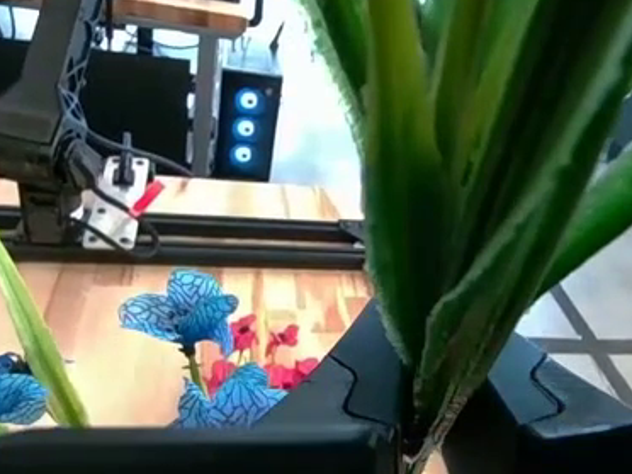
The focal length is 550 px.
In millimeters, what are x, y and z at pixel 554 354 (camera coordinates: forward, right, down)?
(1856, 830, 408)

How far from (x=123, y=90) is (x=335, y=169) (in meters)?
1.305

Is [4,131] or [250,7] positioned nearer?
[4,131]

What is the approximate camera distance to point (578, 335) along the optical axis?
1.958 metres

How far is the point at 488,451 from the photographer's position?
0.221ft

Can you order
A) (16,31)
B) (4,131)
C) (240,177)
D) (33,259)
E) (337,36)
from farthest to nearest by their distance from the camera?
(240,177) > (16,31) > (33,259) > (4,131) > (337,36)

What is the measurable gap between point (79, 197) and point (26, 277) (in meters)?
0.094

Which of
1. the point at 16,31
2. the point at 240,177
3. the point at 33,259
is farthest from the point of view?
the point at 240,177

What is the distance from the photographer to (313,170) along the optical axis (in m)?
2.599

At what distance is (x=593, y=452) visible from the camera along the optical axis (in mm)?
41

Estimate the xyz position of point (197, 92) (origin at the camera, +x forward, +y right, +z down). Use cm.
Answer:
(159.1, -32.8, -40.8)

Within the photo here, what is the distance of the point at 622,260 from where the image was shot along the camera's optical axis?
243.4 cm

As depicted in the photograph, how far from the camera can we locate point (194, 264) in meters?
0.643

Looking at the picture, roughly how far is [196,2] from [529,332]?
1.513 metres

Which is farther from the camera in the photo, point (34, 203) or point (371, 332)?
point (34, 203)

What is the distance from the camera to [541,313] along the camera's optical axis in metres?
2.029

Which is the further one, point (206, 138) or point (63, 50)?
point (206, 138)

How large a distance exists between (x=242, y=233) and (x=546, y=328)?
161.2 cm

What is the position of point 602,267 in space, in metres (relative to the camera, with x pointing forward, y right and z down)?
(2.353, 1.279, 0.138)

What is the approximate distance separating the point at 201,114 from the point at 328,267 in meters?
1.085

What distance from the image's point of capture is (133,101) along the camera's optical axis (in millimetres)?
1526

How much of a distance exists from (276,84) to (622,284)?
5.509ft

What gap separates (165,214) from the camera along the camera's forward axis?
68.3cm
